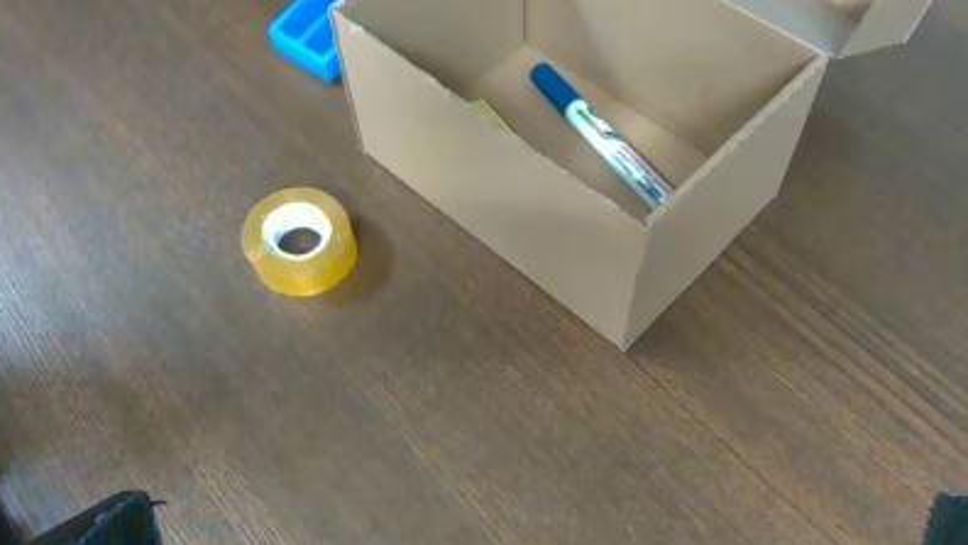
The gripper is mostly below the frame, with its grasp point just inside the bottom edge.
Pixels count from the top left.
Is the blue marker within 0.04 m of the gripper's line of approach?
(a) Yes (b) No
b
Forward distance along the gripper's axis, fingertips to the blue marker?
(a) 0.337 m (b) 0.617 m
a
